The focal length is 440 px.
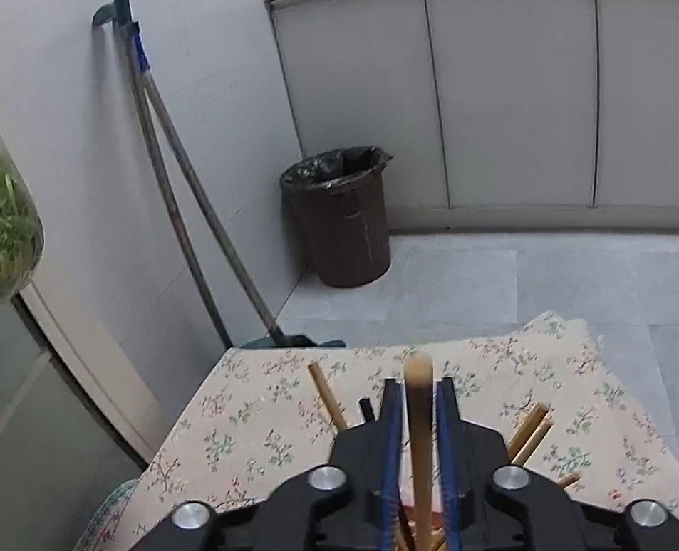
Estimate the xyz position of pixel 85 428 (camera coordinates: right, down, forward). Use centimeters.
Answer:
(-32.3, 18.1, 45.4)

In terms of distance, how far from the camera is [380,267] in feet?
3.758

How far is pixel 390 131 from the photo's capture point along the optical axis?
1110mm

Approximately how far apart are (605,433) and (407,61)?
934mm

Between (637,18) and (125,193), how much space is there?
3.672 ft

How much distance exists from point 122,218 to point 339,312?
1.907 feet

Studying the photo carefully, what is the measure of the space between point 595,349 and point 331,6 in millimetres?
970

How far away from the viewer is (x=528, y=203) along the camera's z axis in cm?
110.5

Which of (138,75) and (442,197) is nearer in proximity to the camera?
(138,75)

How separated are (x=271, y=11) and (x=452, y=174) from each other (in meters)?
0.666

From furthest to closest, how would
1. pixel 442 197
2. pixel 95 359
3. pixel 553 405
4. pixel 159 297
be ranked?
pixel 442 197 > pixel 159 297 > pixel 95 359 > pixel 553 405

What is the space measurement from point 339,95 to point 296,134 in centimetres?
17.1

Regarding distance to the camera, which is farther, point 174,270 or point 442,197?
point 442,197

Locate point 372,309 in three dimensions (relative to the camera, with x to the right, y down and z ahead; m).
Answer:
(0.078, 0.081, 1.053)

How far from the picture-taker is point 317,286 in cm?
118.4

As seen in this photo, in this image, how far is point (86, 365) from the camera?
44.7 centimetres

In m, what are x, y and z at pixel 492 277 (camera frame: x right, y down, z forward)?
(0.377, 0.004, 1.039)

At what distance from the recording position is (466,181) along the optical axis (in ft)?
3.708

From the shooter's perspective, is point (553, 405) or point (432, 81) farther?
point (432, 81)

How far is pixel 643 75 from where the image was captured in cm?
78.6

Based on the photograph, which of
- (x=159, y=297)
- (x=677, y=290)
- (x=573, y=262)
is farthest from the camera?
(x=573, y=262)

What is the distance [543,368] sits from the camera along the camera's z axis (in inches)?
17.36

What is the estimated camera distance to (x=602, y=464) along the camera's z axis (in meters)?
0.328
